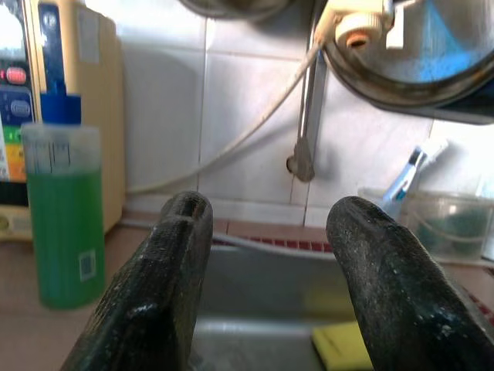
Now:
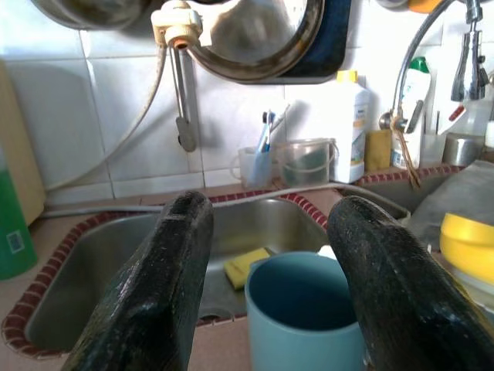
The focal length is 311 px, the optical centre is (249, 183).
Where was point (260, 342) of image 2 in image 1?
out of view
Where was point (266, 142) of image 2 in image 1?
[403, 188]
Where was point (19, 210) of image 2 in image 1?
[100, 224]
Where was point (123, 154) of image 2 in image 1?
[220, 168]
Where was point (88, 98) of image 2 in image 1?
[197, 97]
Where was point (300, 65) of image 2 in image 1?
[471, 97]
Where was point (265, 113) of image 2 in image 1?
[416, 151]
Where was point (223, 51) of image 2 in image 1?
[379, 65]
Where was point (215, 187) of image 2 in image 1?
[316, 229]
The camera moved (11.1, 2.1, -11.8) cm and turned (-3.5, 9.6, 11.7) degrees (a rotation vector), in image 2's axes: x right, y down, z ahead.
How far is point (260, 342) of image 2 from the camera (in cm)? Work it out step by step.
Same point in image 1: out of view, so can't triangulate
Depth ≈ 18.6 cm
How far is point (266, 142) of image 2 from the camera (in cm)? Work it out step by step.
Same point in image 1: (403, 188)
Lens distortion: small
Without the rotation = (403, 188) rotated by (3.5, -9.6, -11.7) degrees = (339, 145)
Shift in x = 339 - 266 = 73 px
Pixels from centre = 339 - 249 = 90 px
Depth = (focal length × move right - pixels from centre × move ahead) / shift = (311 × 11.1 - 90 × (-11.8)) / 73 = (3452.1 - (-1062)) / 73 = 4514.1 / 73 = 61.8 cm
